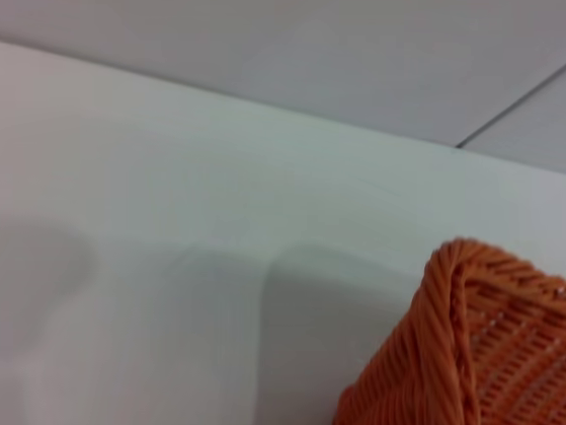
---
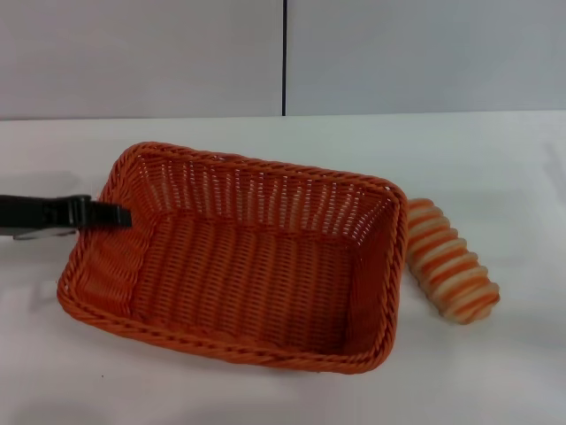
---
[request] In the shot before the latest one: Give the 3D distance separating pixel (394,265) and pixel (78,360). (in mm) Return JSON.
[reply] {"result_mm": 177}
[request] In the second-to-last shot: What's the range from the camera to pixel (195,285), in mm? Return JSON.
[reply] {"result_mm": 277}
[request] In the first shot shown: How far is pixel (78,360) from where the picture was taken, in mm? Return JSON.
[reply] {"result_mm": 240}
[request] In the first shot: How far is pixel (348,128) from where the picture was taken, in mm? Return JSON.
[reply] {"result_mm": 377}
